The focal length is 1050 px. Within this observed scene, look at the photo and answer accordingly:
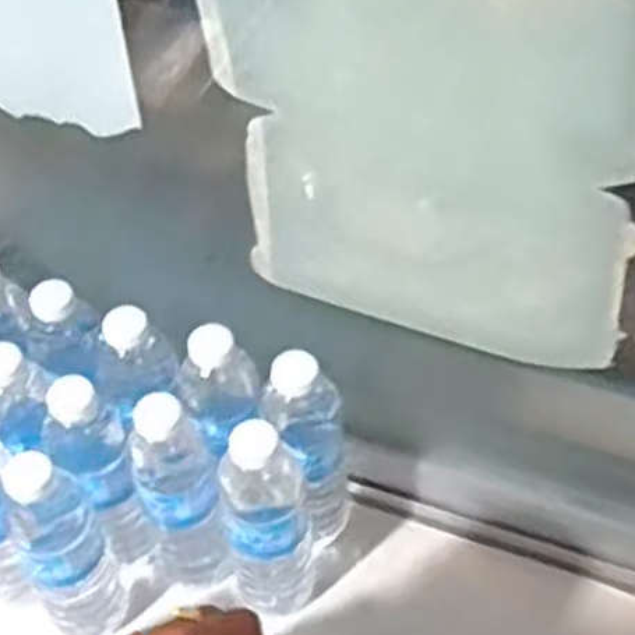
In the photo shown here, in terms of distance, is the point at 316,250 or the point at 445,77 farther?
the point at 316,250

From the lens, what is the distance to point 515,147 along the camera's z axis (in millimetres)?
542

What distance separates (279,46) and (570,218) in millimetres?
178

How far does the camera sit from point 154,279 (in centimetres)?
79.6

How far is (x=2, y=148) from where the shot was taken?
0.769 m

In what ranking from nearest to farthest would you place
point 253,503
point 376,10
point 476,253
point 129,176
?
1. point 376,10
2. point 476,253
3. point 253,503
4. point 129,176

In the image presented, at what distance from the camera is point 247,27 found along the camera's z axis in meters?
0.551

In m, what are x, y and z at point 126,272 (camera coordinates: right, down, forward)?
(-0.147, -0.034, 0.799)

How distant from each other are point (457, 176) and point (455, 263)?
0.224 ft

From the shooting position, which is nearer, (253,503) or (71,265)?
(253,503)

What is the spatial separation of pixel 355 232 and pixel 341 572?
303 mm

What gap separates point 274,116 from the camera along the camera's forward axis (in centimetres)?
58.8

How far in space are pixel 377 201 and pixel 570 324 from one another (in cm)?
13.5

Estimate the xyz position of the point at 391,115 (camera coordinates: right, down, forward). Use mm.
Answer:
(39, -107, 554)

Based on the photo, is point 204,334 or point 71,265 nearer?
point 204,334

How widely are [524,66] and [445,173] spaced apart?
83mm

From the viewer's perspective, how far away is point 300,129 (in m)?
0.587

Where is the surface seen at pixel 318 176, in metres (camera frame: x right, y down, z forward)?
(0.001, -0.081, 0.605)

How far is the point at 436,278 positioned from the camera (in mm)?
639

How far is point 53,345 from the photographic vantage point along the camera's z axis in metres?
0.775

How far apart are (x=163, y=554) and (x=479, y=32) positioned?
1.601 ft

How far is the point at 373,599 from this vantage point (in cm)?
78.5

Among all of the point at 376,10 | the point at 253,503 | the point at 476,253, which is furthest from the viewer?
the point at 253,503
